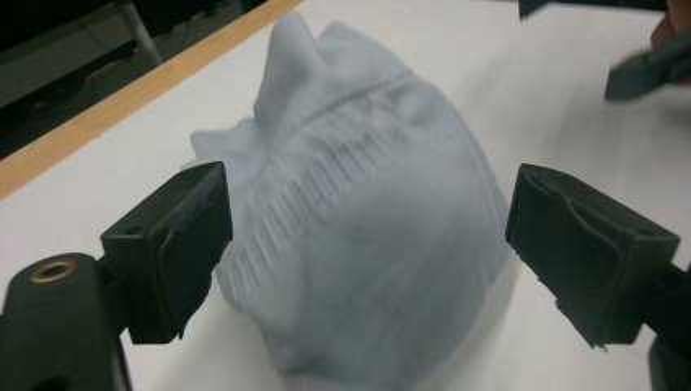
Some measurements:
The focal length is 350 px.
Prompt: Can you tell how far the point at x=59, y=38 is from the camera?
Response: 1.338 m.

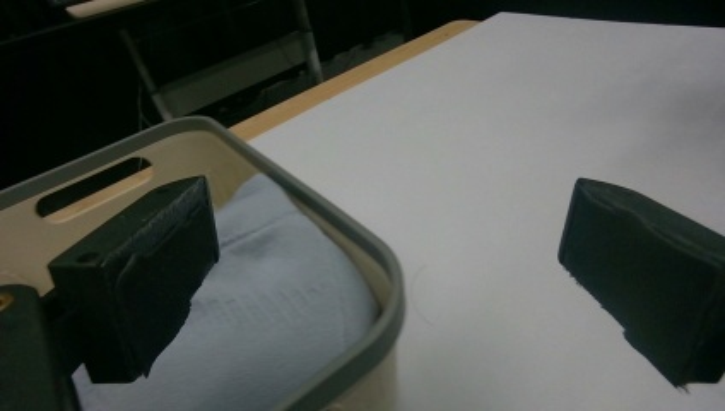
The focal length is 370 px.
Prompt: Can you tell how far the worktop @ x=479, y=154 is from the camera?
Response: 0.352 m.

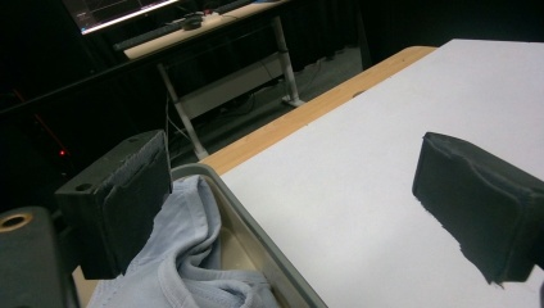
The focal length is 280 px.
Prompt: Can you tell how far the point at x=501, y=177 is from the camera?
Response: 0.064 m.

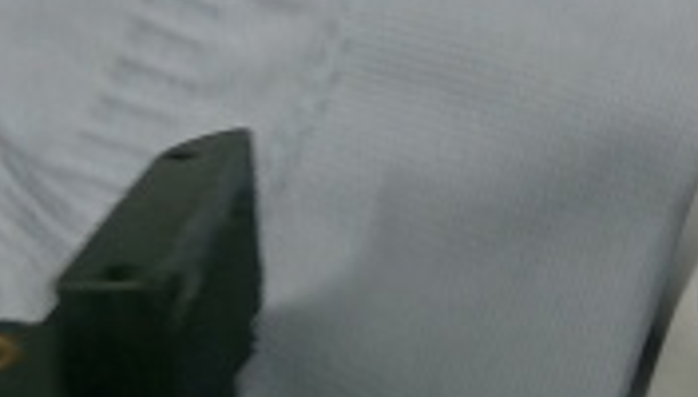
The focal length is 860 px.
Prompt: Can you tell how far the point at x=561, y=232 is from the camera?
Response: 0.099 m.

